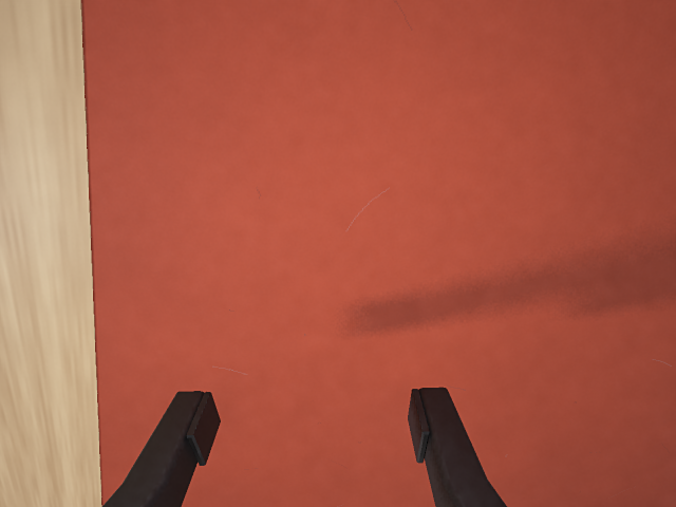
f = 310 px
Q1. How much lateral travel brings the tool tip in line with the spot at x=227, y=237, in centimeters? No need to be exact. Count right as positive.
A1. -3

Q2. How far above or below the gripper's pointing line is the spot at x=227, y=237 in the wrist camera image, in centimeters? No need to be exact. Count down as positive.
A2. -5

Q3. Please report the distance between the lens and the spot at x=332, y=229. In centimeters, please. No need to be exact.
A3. 10

